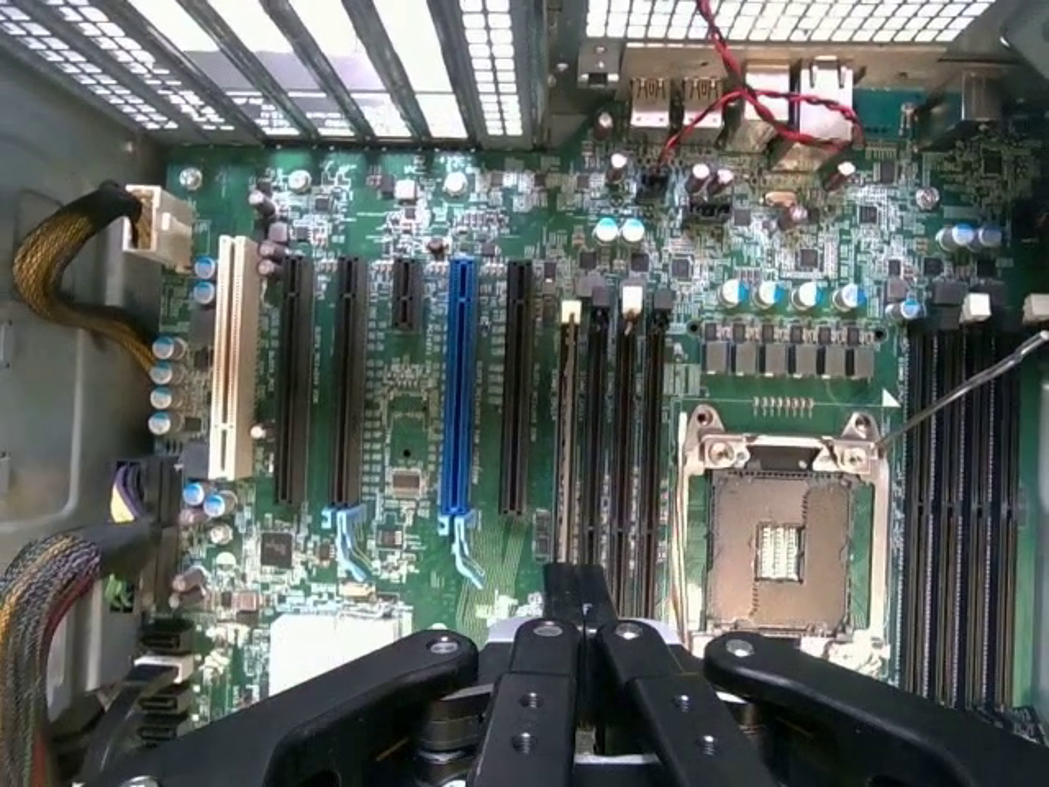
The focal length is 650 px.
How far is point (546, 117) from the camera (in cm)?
21.9
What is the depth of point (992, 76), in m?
0.209
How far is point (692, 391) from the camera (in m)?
0.234
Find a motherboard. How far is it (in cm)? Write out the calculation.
Location: (449, 373)
Edges: (154, 415), (1034, 395)
Apparent size = √((1034 − 154)² + (415 − 395)²) = 880 px
Actual size ≈ 31.8 cm
Depth = focal length × actual size / apparent size = 650 × 31.8 / 880 = 23.5 cm
